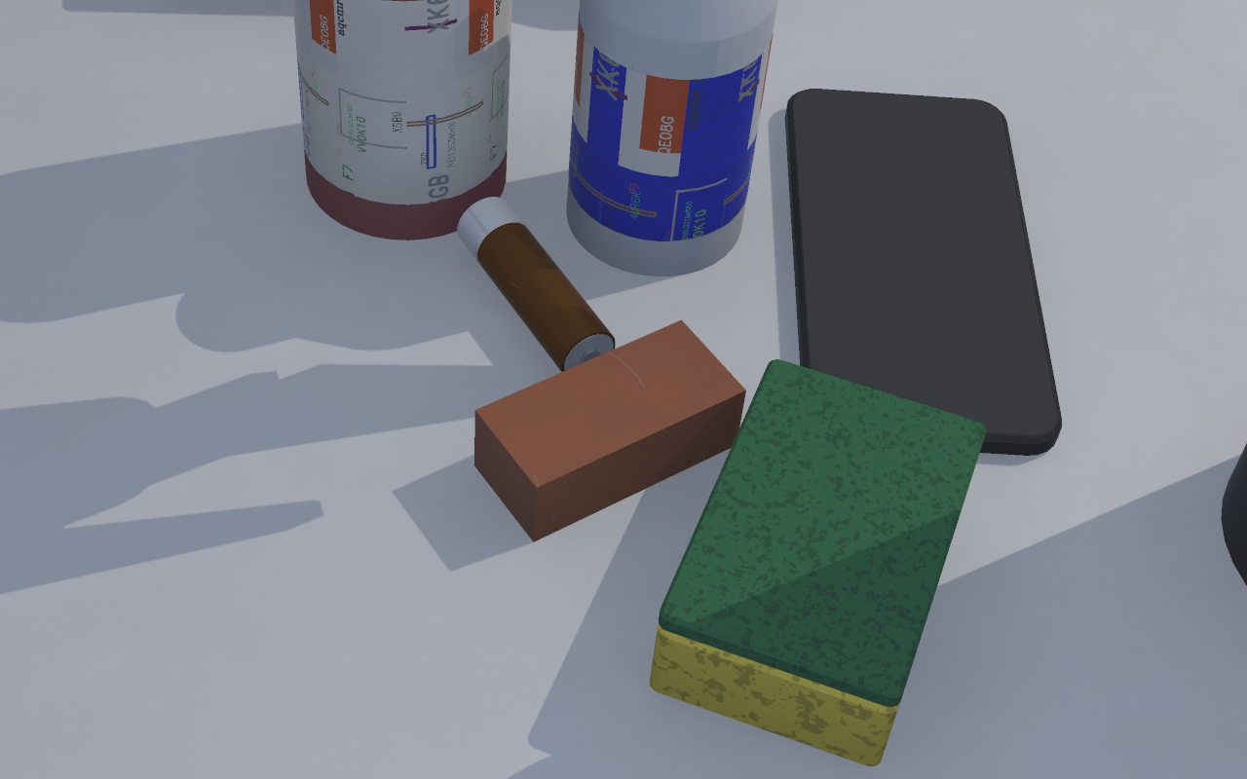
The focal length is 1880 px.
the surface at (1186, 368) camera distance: 57.2 centimetres.
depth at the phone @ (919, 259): 58.4 centimetres.
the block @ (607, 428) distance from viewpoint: 50.8 centimetres.
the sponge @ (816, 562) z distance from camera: 46.9 centimetres.
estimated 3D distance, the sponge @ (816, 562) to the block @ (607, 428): 7.3 centimetres.
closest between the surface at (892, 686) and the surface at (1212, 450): The surface at (892, 686).
